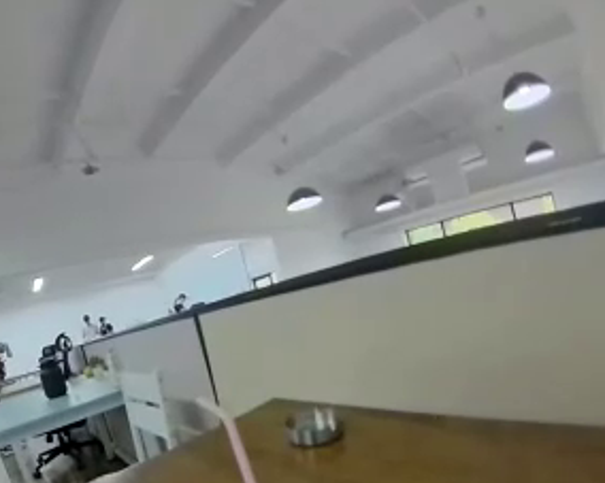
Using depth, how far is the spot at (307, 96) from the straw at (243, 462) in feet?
15.9ft.
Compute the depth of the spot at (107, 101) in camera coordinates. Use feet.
10.7ft.
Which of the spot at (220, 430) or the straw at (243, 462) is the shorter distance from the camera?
The straw at (243, 462).
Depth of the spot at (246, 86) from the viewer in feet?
13.7ft.
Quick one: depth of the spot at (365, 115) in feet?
17.7ft.
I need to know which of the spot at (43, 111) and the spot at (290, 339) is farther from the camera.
The spot at (43, 111).
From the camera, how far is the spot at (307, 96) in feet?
15.0ft.
